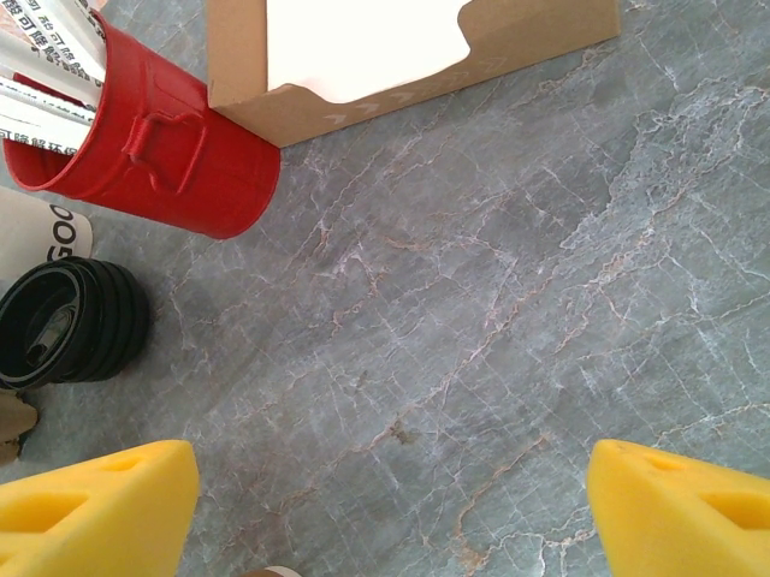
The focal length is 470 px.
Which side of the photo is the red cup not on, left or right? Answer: right
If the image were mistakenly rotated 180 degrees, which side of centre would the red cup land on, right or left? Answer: right
